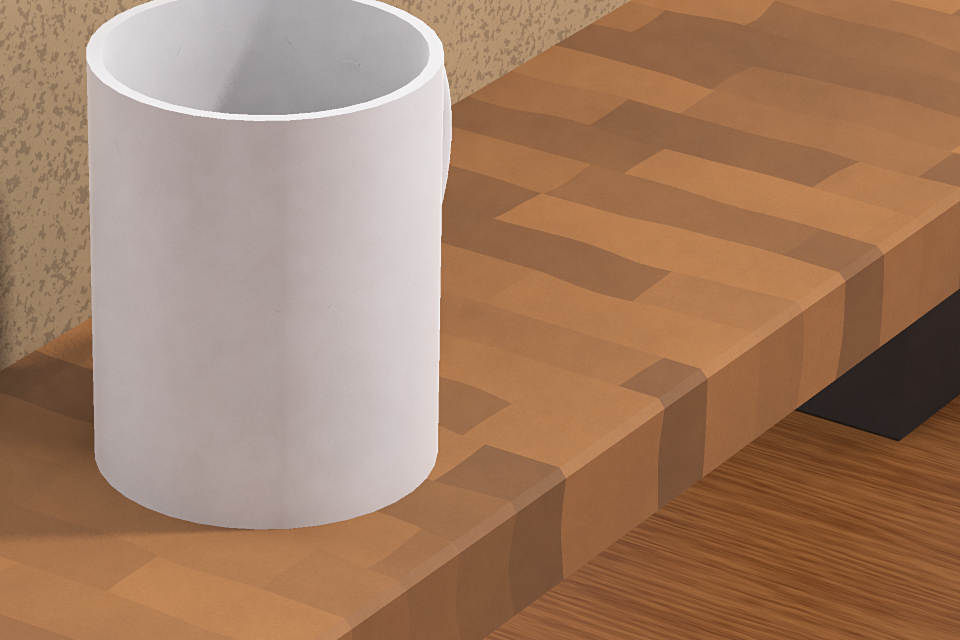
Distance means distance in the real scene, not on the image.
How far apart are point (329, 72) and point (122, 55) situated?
4.9 cm

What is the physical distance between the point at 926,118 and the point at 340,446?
0.28 meters

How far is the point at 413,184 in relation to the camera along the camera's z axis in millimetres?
959

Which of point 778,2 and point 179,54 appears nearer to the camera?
point 179,54

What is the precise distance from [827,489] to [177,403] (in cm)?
197.5

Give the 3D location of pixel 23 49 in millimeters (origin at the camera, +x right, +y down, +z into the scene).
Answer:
(-104, -61, 1019)

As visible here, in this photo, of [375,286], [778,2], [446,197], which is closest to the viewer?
[375,286]

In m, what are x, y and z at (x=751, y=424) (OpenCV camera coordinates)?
(0.065, 0.025, 1.076)

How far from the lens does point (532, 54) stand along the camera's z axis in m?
1.22

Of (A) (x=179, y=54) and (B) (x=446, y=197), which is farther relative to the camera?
(B) (x=446, y=197)

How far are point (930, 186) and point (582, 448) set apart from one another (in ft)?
0.58

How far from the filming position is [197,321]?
95.6 cm

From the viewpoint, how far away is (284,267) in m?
0.95

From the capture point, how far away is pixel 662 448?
1.04 meters

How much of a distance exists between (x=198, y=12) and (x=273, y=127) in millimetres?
72

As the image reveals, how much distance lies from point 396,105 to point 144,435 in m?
0.09

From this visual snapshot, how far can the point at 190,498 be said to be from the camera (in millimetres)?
975

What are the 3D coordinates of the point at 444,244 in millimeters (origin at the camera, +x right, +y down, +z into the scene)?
(-9, -19, 1111)

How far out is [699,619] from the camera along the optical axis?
2.76 meters

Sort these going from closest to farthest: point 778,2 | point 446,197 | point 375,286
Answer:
point 375,286, point 446,197, point 778,2

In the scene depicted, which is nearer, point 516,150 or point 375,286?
point 375,286

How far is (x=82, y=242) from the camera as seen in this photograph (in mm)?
1058

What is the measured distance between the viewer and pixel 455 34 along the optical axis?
1.18 m
